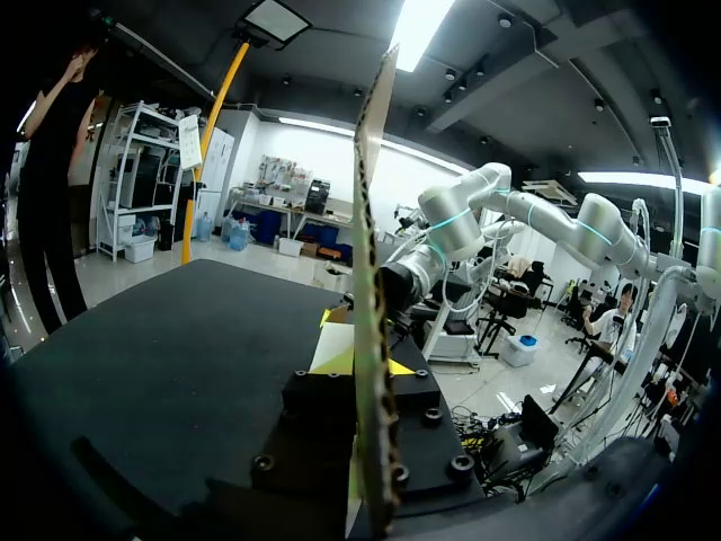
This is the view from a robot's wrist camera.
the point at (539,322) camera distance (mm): 3762
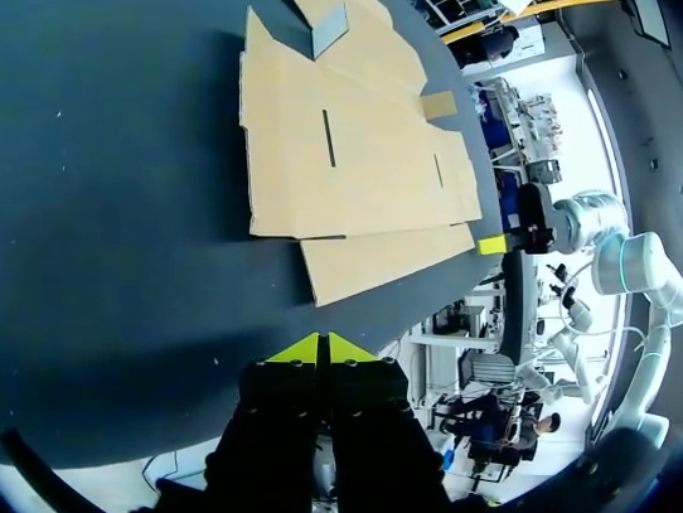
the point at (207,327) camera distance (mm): 105
